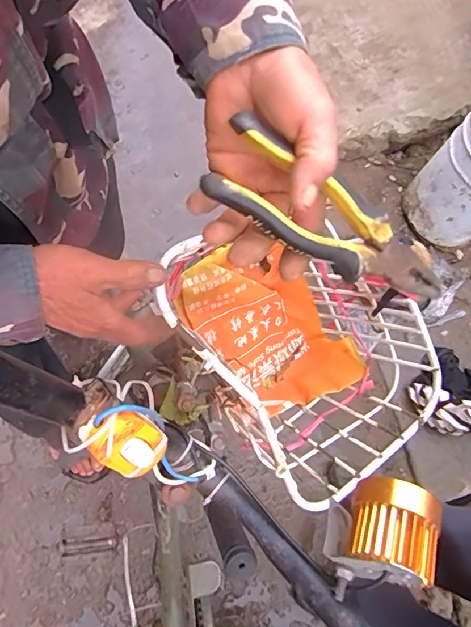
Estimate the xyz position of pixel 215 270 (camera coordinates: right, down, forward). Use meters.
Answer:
(-0.026, -0.055, 0.578)

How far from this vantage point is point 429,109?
151.2 centimetres

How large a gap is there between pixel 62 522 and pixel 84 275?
969mm

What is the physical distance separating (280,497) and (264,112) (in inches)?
43.20

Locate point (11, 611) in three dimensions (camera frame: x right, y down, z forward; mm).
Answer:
(-516, 688, 1041)

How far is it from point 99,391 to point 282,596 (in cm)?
109.2

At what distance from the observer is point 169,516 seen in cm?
59.6

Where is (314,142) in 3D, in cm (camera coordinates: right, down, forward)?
(4.7, -10.3, 27.2)

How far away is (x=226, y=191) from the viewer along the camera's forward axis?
0.921 feet

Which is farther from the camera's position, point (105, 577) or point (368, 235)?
point (105, 577)

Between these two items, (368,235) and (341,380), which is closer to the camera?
(368,235)

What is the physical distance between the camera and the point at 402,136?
1.505 m

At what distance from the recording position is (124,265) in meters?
0.360

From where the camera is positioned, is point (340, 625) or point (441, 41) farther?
point (441, 41)

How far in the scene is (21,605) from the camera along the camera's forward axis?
41.21 inches

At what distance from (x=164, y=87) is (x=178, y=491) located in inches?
58.33

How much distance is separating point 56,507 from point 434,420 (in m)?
1.018

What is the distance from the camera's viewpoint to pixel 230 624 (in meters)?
1.091

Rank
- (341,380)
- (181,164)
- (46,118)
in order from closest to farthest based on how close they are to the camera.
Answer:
1. (46,118)
2. (341,380)
3. (181,164)

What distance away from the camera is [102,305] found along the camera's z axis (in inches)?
14.82

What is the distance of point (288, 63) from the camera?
0.279 metres

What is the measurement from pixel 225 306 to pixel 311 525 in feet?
2.619

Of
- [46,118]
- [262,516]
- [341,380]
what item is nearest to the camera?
[262,516]
